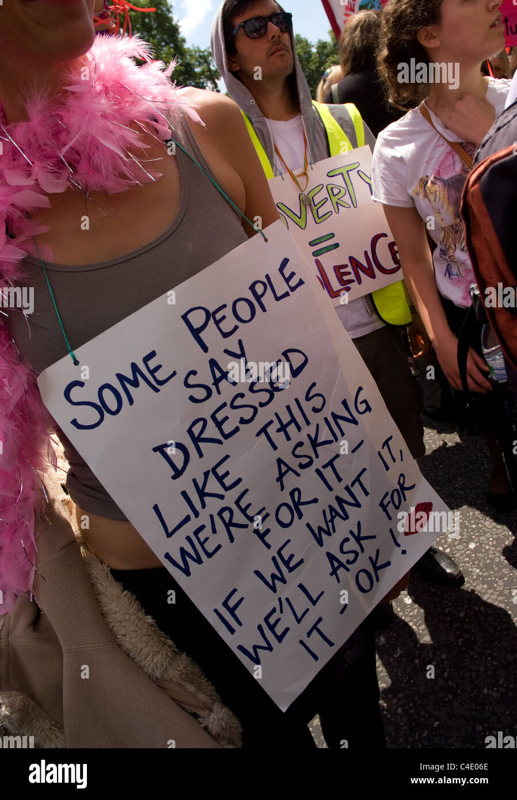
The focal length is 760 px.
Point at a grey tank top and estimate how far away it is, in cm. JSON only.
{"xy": [122, 289], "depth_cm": 110.3}
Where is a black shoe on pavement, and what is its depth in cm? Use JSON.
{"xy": [438, 568], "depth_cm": 194.0}
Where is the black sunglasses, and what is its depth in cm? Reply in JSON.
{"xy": [262, 23], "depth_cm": 176.8}
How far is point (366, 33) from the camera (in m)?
2.394
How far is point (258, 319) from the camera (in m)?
1.178
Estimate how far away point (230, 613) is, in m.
1.139
